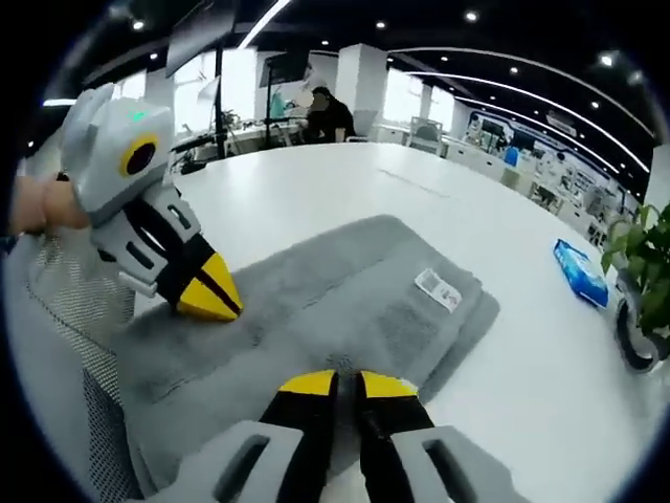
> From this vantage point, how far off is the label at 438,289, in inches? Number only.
8.2
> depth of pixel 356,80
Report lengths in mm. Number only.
3004
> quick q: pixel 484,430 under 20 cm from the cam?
yes
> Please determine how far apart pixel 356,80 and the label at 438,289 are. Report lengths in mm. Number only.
4480
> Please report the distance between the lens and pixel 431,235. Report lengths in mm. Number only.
303
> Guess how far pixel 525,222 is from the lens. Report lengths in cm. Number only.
42.4
